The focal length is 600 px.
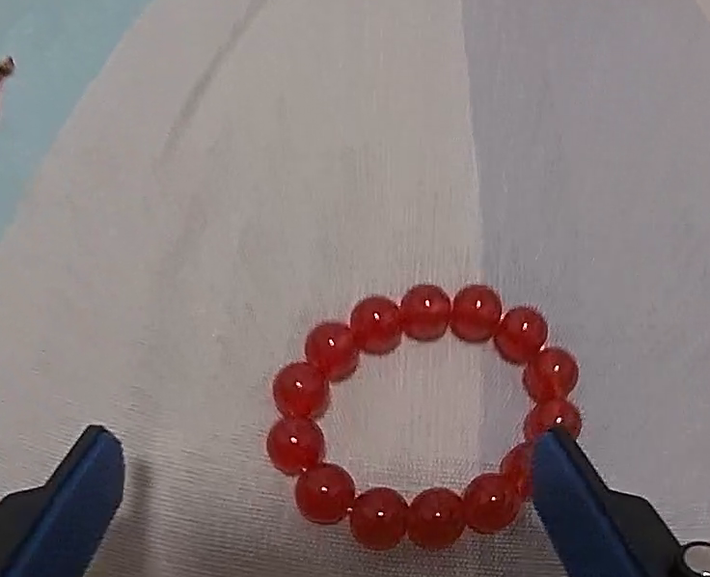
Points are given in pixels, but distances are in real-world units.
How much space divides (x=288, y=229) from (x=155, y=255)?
0.131 ft

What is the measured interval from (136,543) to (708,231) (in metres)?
0.202

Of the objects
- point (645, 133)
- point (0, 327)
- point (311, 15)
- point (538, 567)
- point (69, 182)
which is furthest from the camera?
point (311, 15)

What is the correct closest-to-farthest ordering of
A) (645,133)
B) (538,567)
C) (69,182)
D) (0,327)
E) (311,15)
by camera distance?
1. (538,567)
2. (0,327)
3. (69,182)
4. (645,133)
5. (311,15)

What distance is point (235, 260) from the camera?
167 millimetres

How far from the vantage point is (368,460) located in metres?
0.140

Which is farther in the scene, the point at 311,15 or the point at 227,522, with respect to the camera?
the point at 311,15

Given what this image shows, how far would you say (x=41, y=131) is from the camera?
0.630ft

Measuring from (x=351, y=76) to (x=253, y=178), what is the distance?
61mm

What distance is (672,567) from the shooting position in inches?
2.74

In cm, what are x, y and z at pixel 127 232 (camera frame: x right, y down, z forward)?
(-6.9, -1.7, 17.0)

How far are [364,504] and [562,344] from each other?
0.232 ft

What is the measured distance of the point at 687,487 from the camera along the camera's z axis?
0.452 ft

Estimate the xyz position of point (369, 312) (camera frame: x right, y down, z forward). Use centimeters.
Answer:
(0.4, 0.6, 15.4)

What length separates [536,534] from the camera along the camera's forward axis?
0.132 m

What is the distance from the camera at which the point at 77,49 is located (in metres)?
0.221

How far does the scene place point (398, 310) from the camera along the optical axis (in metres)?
0.156

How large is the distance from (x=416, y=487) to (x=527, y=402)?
0.037 meters

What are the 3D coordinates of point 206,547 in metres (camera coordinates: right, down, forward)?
(-0.034, 0.061, 0.127)

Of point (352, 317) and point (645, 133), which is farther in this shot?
point (645, 133)

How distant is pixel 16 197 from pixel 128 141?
4.4 cm

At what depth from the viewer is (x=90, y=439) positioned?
105 mm

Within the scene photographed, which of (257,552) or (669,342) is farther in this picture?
(669,342)
